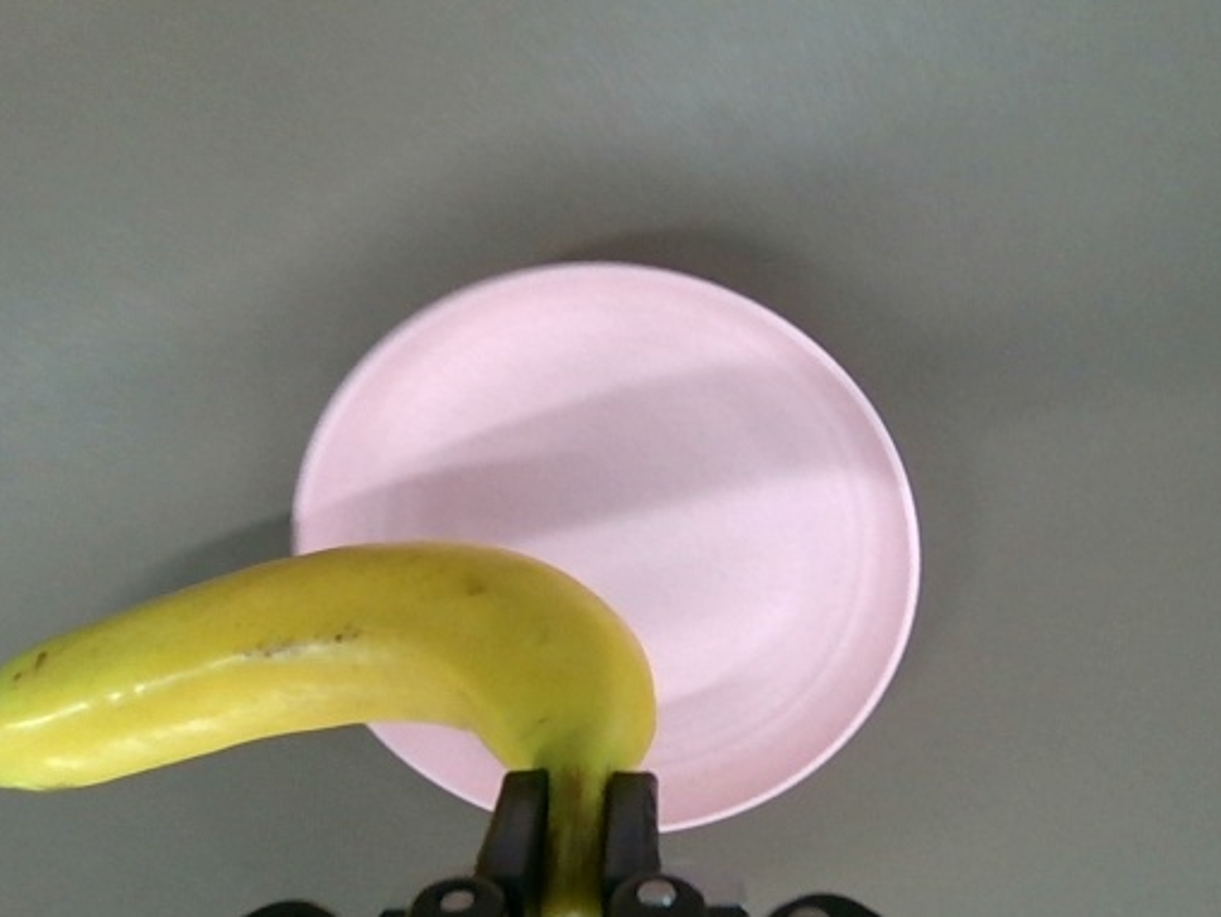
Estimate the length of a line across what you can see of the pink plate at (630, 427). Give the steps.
Real size ≈ 19.5 cm
Edge pixels: (399, 329), (881, 692)
Size in the image = √((881 - 399)² + (692 - 329)²) = 603 px
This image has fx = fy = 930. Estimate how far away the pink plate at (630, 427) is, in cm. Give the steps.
Depth = focal length × real size / size in the image = 930 × 19.5 / 603 = 30.1 cm
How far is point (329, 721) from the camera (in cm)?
18.6
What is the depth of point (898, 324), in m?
0.292
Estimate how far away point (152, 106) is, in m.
0.282
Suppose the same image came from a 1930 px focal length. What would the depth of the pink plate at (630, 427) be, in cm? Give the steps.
Depth = focal length × real size / size in the image = 1930 × 19.5 / 603 = 62.4 cm
